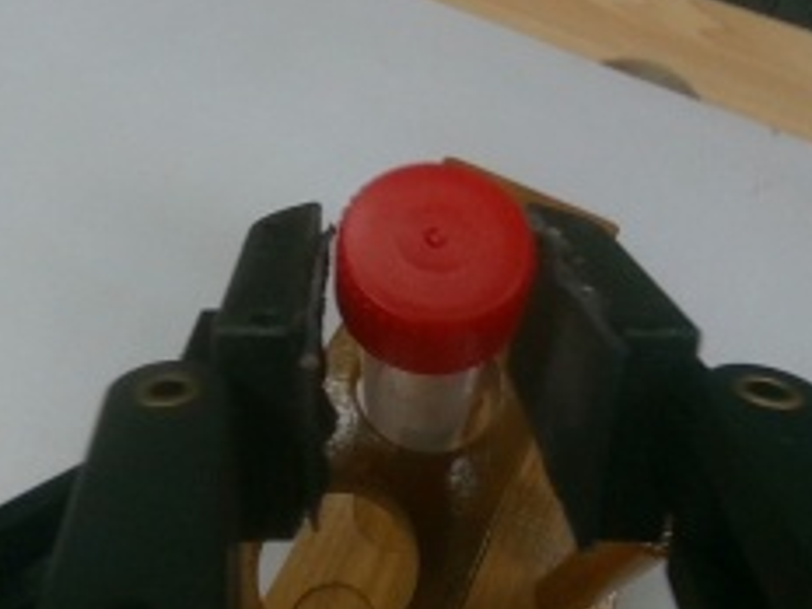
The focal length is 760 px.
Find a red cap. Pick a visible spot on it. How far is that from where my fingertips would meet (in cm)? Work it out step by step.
Where the fingertips would meet: pixel (405, 274), depth ~ 11.2 cm
Red cap: pixel (435, 250), depth ~ 6.7 cm
Ahead = object depth - fingertip depth = 6.7 - 11.2 = -4.5 cm
Right of the fingertips ~ -0.1 cm
Down from the fingertips ~ -0.5 cm
Straight-line distance = sqrt(ahead**2 + right**2 + down**2) = sqrt((-4.5)**2 + (-0.1)**2 + (-0.5)**2) = 4.5 cm
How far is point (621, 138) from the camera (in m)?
0.269
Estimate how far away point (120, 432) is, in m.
0.064
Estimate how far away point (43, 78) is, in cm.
28.1
